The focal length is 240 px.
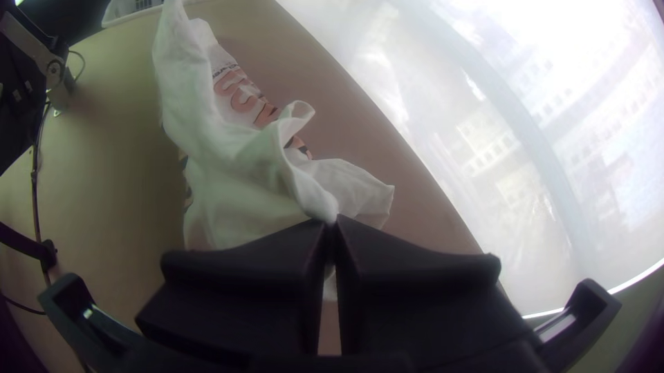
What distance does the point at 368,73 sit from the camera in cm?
78.6

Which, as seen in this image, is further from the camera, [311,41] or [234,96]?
[311,41]

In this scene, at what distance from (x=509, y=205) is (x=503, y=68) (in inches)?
14.81

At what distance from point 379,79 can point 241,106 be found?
52.6cm

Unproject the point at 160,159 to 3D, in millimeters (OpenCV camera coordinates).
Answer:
(-268, 1, 299)

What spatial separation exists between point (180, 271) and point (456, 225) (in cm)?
50.8

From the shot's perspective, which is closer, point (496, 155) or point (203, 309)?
point (203, 309)

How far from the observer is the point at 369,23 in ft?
2.268

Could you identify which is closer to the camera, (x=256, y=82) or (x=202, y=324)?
(x=202, y=324)

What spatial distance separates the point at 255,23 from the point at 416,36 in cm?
45.6

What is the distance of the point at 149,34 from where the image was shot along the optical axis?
0.412 meters

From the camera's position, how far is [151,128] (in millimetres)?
315

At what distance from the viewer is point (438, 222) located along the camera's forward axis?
422mm

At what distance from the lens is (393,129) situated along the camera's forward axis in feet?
1.666

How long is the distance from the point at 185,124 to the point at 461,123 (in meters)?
0.648

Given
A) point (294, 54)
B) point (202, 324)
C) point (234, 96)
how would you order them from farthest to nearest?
1. point (294, 54)
2. point (234, 96)
3. point (202, 324)

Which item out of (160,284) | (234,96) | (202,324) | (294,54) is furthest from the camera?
(294,54)

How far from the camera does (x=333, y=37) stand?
834 millimetres

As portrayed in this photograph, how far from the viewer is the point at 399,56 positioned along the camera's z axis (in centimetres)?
66.5

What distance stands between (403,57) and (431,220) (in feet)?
1.605

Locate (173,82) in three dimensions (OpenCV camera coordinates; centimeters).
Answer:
(-13.9, -6.6, 16.6)

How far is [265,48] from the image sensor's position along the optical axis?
507 mm

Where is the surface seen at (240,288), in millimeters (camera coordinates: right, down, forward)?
(-17, 24, 37)
